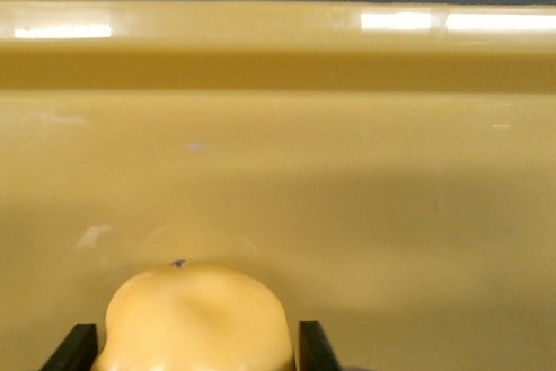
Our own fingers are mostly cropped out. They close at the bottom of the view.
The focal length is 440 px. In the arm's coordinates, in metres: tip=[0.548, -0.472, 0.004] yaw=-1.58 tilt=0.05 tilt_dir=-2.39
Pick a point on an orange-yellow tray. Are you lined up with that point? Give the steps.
Orange-yellow tray: pixel (202, 32)
Where the gripper would land: (199, 358)
Error right in the picture ≈ 0.005 m
Error up in the picture ≈ 0.116 m
Picture right, in the arm's axes = (cos(yaw), sin(yaw)) = (cos(-1.58), sin(-1.58)) = (-0.009, -1.000)
Picture up, in the arm's axes = (-sin(yaw), cos(yaw)) = (1.000, -0.009)
Move = error right * picture right + error up * picture up = 0.005 * (-0.009, -1.000) + 0.116 * (1.000, -0.009) = (0.116, -0.006) m
New position = tip + move = (0.548, -0.472) + (0.116, -0.006) = (0.664, -0.478) m
Length of the move = sqrt(0.116^2 + (-0.006)^2) = 0.116 m
Lined up (within 0.02 m)? 0.116 >= 0.02, so no
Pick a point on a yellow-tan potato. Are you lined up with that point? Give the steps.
Yellow-tan potato: pixel (190, 346)
Where the gripper would land: (199, 358)
Error right in the picture ≈ 0.000 m
Error up in the picture ≈ 0.026 m
Picture right, in the arm's axes = (cos(yaw), sin(yaw)) = (cos(-1.58), sin(-1.58)) = (-0.009, -1.000)
Picture up, in the arm's axes = (-sin(yaw), cos(yaw)) = (1.000, -0.009)
Move = error right * picture right + error up * picture up = 0.000 * (-0.009, -1.000) + 0.026 * (1.000, -0.009) = (0.026, 0.000) m
New position = tip + move = (0.548, -0.472) + (0.026, 0.000) = (0.574, -0.472) m
Length of the move = sqrt(0.026^2 + 0.000^2) = 0.026 m
Lined up (within 0.02 m)? 0.026 >= 0.02, so no
